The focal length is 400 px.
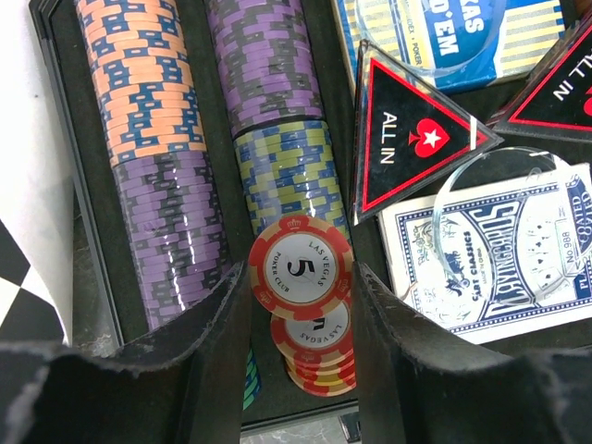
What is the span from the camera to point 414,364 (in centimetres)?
6.1

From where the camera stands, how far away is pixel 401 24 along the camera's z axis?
0.500 feet

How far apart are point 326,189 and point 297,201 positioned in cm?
1.3

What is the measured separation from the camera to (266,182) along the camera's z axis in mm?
153

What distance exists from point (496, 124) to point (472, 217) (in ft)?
0.130

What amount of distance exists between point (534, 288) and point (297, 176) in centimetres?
10.7

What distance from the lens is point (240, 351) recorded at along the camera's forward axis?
0.110 metres

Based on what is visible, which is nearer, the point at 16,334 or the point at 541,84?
the point at 541,84

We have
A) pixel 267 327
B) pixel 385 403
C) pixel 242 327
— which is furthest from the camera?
pixel 267 327

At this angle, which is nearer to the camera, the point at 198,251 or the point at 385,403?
the point at 385,403

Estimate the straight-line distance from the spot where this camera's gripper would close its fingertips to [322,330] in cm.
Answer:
2.9

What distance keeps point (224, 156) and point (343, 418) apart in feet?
0.409

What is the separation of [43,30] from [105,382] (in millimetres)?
177

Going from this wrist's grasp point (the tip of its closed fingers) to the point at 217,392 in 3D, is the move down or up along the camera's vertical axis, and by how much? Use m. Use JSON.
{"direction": "down", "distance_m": 0.017}

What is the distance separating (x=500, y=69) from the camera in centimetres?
15.8

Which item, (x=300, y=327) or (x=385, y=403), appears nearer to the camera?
(x=385, y=403)

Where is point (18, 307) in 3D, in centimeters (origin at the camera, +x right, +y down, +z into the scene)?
(-15.0, 4.6, 21.9)

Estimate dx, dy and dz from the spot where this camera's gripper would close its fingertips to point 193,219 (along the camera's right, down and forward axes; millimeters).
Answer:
(-42, -20, 7)

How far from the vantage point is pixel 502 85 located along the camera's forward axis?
0.166 m

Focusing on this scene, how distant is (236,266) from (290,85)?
0.071 m

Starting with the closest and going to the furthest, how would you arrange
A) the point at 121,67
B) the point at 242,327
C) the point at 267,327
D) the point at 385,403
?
the point at 385,403 → the point at 242,327 → the point at 121,67 → the point at 267,327

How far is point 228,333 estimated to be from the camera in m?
0.094

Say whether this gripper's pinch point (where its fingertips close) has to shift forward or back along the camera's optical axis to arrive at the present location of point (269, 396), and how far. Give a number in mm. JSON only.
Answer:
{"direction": "forward", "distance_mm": 23}

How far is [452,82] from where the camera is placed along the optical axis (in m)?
0.158

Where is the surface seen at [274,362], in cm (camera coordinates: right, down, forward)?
(-0.9, 6.0, 17.1)

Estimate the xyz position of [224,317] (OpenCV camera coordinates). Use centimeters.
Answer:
(-1.7, 2.2, 9.3)

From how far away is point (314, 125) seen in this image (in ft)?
0.507
